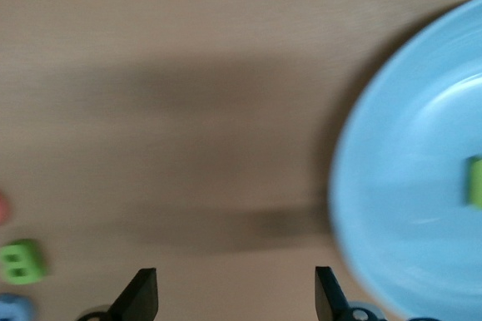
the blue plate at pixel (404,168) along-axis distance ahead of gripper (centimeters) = 2.6
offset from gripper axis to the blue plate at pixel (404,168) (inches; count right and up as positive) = 3.8, 2.1
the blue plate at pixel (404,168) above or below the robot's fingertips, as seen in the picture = above
